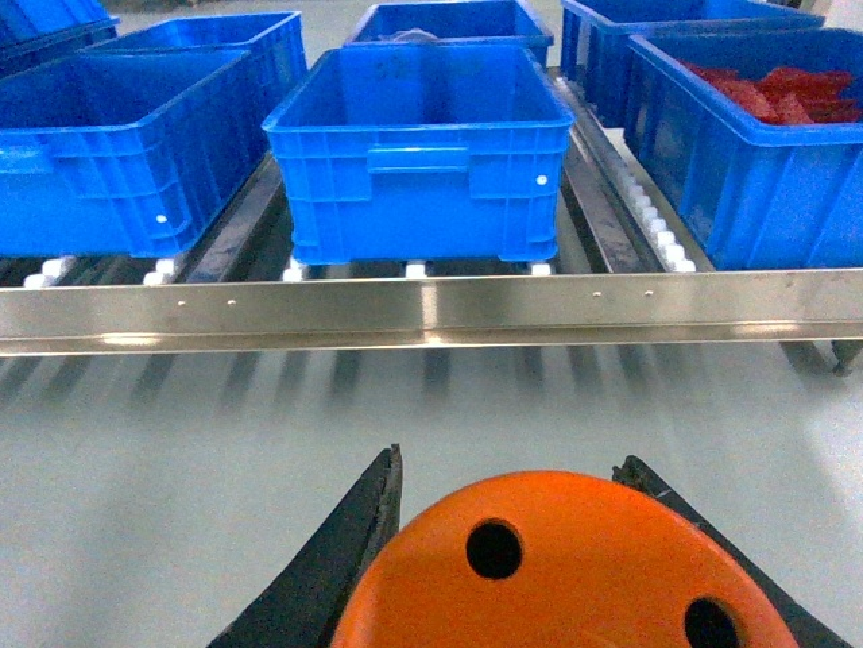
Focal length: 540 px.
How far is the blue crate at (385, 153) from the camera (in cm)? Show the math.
Physical size ≈ 30.1 cm
Opposite edges: (276, 156), (564, 150)
Apparent size = √((564 - 276)² + (156 - 150)²) = 288 px
Depth = focal length × physical size / apparent size = 540 × 30.1 / 288 = 56.4 cm
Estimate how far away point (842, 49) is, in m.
0.862
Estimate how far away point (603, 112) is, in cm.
100.6
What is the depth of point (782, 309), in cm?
61.2
